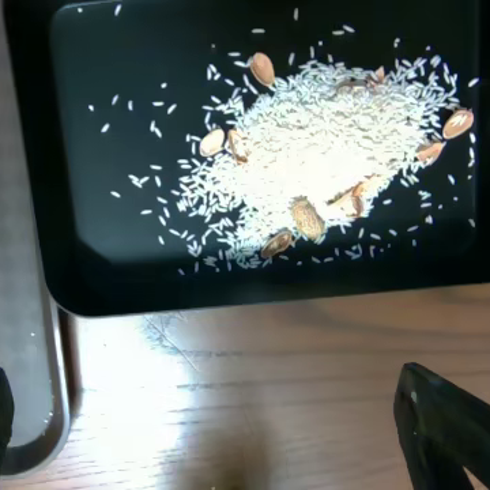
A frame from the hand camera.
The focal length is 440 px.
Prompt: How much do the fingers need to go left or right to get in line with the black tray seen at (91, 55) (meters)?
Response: left 0.062m

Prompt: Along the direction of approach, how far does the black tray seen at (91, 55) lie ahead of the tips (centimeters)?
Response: about 20.8cm

